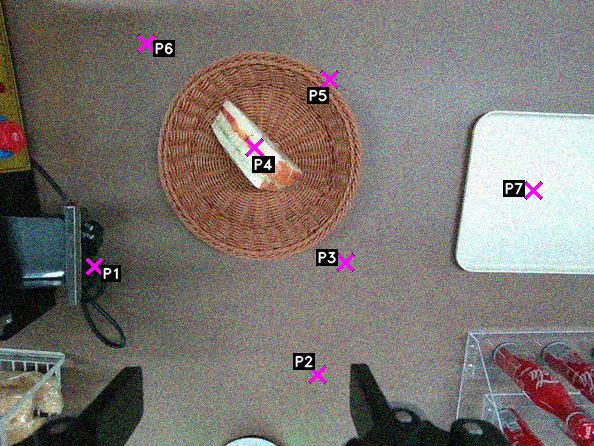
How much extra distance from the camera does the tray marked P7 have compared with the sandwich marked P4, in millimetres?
107 millimeters.

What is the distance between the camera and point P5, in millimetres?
548 millimeters.

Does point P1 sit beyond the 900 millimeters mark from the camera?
No.

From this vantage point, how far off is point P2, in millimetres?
667 millimeters.

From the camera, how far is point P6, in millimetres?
529 millimeters.

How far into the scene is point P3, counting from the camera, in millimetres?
618 millimeters.

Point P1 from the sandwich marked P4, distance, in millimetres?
346 millimeters.

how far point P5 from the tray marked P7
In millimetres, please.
386 millimeters.

